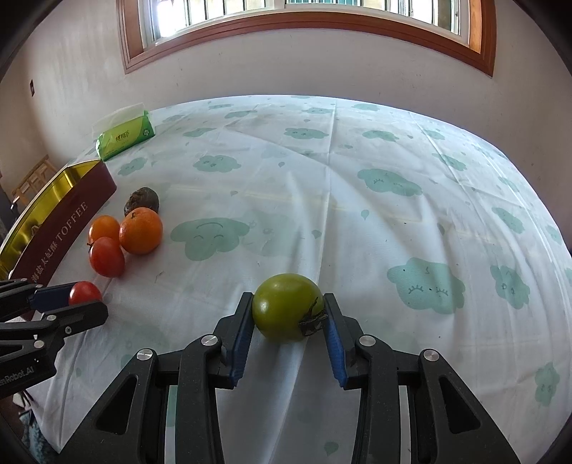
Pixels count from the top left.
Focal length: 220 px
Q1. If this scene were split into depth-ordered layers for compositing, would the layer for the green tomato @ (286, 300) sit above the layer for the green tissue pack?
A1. yes

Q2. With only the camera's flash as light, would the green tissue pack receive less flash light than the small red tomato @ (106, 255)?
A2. yes

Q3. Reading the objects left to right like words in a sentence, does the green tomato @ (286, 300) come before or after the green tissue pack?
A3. after

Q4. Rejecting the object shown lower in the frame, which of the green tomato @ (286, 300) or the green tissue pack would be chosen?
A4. the green tissue pack

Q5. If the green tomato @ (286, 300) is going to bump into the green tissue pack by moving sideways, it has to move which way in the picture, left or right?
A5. left

